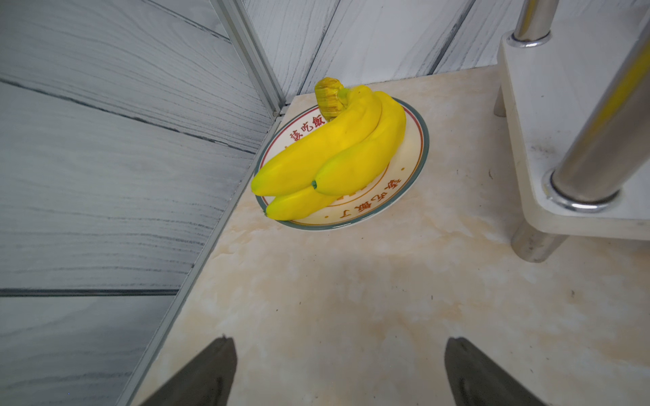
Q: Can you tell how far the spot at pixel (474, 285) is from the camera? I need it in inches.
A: 6.5 inches, roughly.
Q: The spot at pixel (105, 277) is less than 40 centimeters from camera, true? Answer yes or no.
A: Yes.
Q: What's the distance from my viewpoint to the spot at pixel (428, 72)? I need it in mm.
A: Looks like 339 millimeters.
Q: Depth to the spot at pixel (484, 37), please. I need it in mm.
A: About 292 millimeters from the camera.
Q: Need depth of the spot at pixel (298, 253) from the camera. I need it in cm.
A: Estimated at 22.0 centimeters.
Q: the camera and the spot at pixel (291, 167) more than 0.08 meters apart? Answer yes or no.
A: Yes.
